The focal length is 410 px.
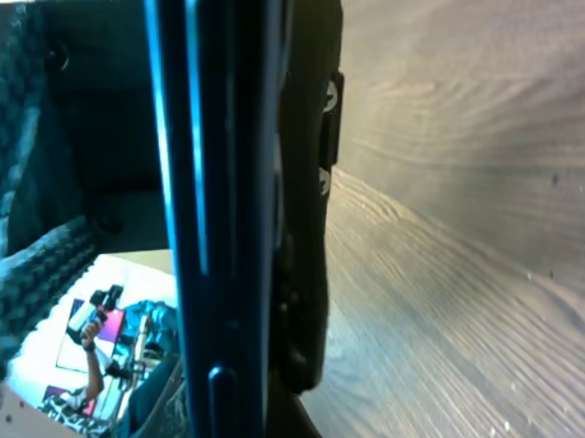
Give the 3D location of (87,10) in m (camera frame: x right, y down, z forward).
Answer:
(-0.045, -0.046, 0.086)

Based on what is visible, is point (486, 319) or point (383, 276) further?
point (383, 276)

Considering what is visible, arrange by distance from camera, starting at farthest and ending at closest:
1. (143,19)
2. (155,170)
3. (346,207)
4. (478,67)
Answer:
(346,207) → (478,67) → (155,170) → (143,19)

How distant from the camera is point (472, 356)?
28.8 centimetres

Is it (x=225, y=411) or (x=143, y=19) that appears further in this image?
(x=143, y=19)

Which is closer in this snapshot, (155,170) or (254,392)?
(254,392)

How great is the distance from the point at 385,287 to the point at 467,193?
0.12m

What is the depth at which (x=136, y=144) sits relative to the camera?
0.10 meters

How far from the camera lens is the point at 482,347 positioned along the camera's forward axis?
0.28 meters

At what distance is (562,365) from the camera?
0.23m

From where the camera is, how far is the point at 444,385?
0.989ft

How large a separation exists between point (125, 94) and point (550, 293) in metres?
0.25

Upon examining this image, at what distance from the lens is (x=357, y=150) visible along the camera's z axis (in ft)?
1.80

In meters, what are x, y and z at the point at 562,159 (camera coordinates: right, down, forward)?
(0.164, -0.037, 0.270)

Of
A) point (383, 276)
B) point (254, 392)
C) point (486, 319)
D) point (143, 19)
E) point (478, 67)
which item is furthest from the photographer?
point (383, 276)

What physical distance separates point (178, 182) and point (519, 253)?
0.923ft

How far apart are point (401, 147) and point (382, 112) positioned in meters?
0.09

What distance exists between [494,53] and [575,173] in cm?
14.6

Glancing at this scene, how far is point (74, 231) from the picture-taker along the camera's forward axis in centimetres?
9.8

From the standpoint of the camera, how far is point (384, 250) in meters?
0.42

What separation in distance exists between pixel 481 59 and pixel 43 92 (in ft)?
1.22

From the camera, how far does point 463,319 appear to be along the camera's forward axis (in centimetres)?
30.4

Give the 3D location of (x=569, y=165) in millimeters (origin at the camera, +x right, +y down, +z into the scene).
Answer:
(164, -32, 264)
